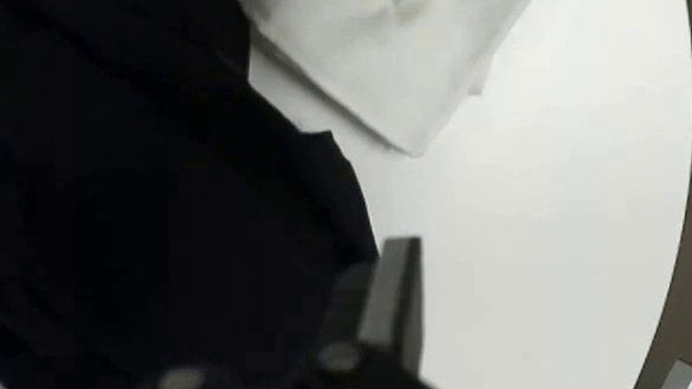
Relative to the camera, is the spot at (435, 281) farther off than the spot at (106, 339)? Answer yes or no. Answer: yes
what is distance of the spot at (677, 179) to the camera
Use cm. Number only. Answer: 69.4
Which is the far one, the spot at (286, 118) or the spot at (497, 349)? Answer: spot at (497, 349)
which one closer to camera, the spot at (622, 126) or the spot at (412, 95)? Answer: spot at (412, 95)
